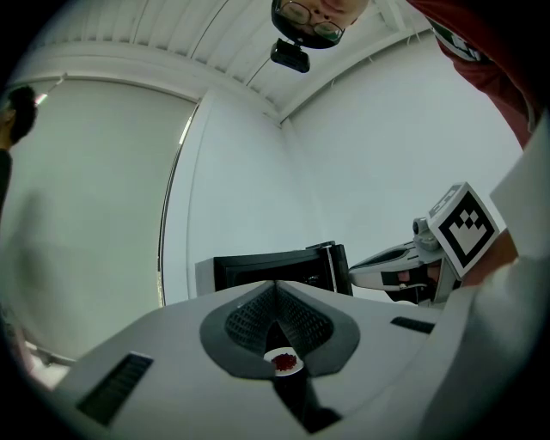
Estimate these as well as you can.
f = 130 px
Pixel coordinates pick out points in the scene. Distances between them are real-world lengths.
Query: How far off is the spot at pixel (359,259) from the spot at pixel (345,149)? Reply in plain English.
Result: The 3D distance between the spot at pixel (345,149) and the spot at pixel (359,259) comes to 39.2 in.
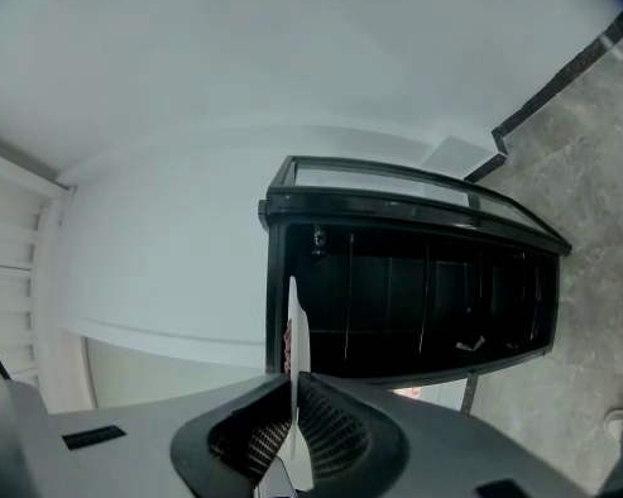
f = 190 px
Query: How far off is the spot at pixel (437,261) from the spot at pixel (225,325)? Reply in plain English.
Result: The 3D distance between the spot at pixel (225,325) and the spot at pixel (437,261) comes to 36.8 in.
